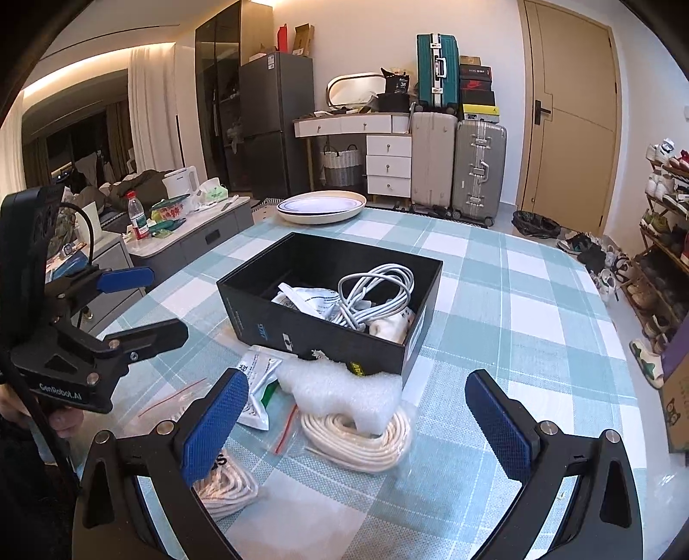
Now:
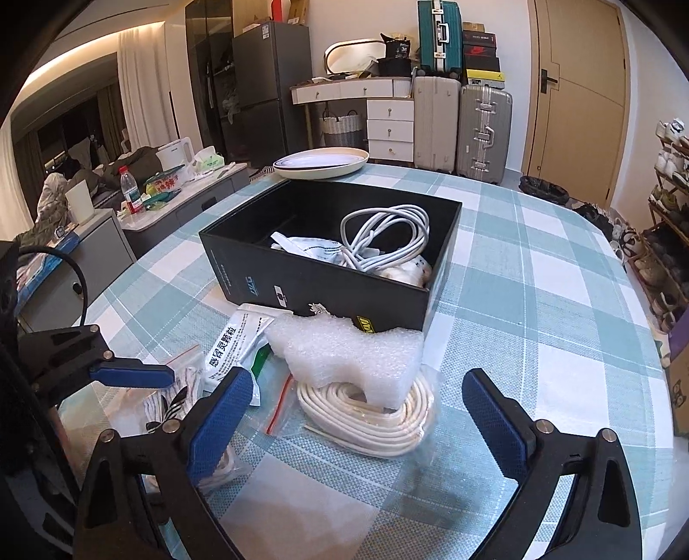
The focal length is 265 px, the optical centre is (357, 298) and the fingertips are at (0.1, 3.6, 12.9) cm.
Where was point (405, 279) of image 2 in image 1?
[390, 331]
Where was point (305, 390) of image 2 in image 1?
[308, 419]
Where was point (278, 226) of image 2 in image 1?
[283, 276]
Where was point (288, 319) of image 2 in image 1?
[294, 362]
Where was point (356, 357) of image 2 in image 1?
[348, 394]
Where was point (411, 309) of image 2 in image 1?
[392, 358]
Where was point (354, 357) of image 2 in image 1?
[347, 395]
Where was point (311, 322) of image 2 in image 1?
[313, 365]
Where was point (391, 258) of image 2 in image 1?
[380, 311]
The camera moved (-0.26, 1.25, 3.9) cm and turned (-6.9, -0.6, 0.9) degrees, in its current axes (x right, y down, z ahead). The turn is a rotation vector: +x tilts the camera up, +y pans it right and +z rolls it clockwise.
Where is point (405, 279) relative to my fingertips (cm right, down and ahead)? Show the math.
Same point in image 1: (390, 331)
Lens distortion: too large to triangulate
Estimated depth ≈ 18.4 cm
Right of the camera = (x - centre x) · depth / focal length = (405 - 357) · 18.4 / 265 = 3.3 cm
Down from the camera = (y - centre y) · depth / focal length = (279 - 298) · 18.4 / 265 = -1.3 cm
From the fingertips = (right, down, depth) - fingertips = (3.3, -1.3, 18.4) - (0.1, 3.6, 12.9) = (3.2, -4.9, 5.5) cm
Between the fingers? no
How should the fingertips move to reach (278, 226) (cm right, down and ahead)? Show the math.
Same point in image 1: (283, 276)
Lens distortion: too large to triangulate
Estimated depth ≈ 25.6 cm
Right of the camera ≈ -8.1 cm
Down from the camera ≈ -7.4 cm
From the fingertips = (right, down, depth) - fingertips = (-8.1, -7.4, 25.6) - (0.1, 3.6, 12.9) = (-8.2, -11.0, 12.7) cm
Between the fingers? no
